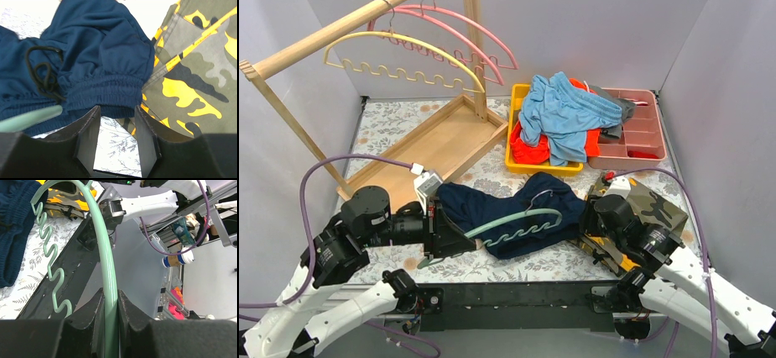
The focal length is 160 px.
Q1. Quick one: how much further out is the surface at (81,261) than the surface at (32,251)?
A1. 10.5 cm.

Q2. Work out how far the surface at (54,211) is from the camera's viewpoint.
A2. 47.3 cm.

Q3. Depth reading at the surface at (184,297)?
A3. 265.2 cm.

